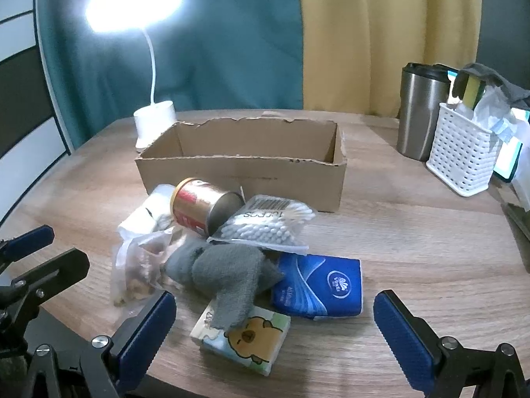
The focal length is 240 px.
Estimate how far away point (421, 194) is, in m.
0.289
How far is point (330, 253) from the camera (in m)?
0.231
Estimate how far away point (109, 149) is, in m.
0.461
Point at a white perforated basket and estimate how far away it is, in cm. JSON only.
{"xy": [465, 151], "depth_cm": 24.5}
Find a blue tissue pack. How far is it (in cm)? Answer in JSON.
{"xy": [317, 286], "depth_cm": 18.7}
